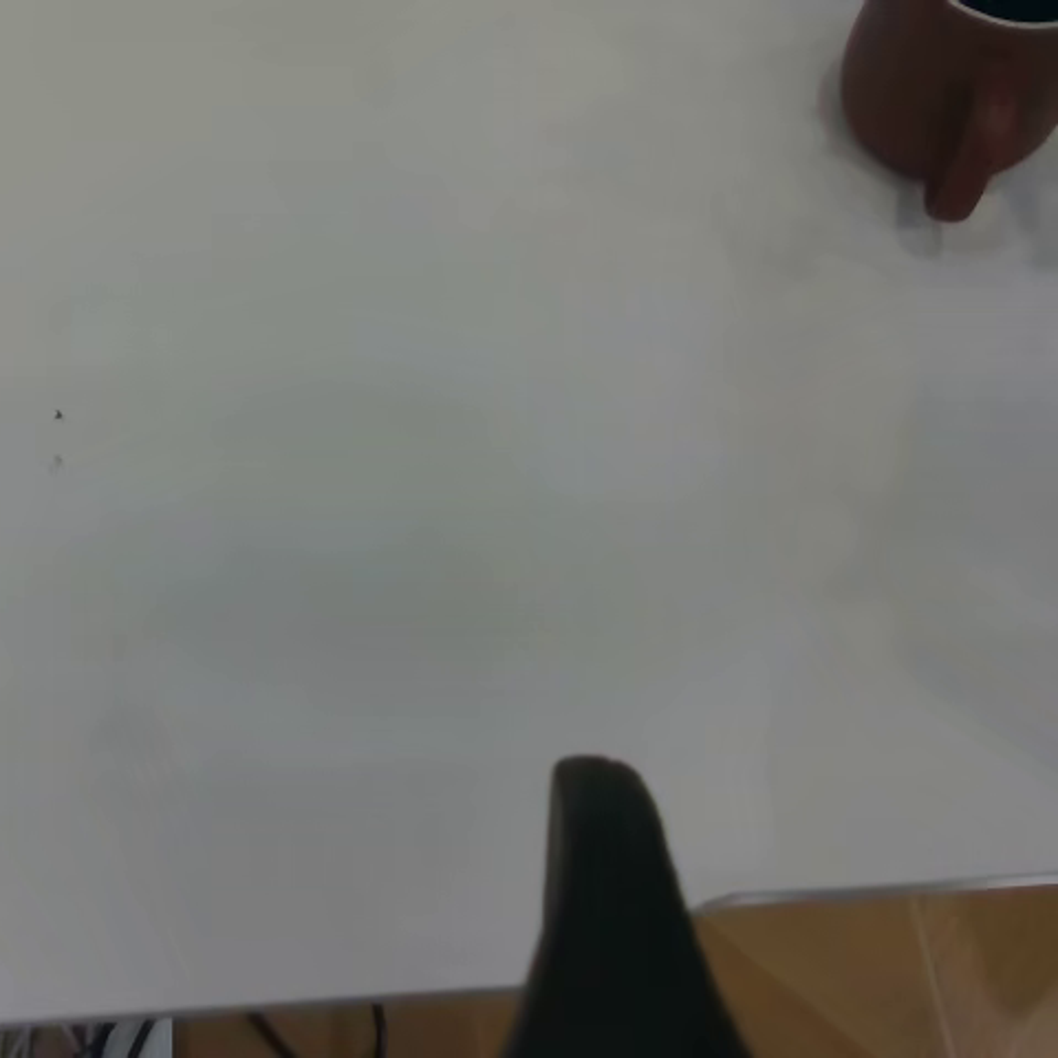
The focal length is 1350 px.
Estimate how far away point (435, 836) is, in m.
0.482
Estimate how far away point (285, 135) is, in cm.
61.8
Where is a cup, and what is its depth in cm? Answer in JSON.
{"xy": [948, 78], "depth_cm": 53.9}
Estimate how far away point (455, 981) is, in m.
0.089
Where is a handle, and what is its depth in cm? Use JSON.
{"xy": [992, 115], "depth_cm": 52.8}
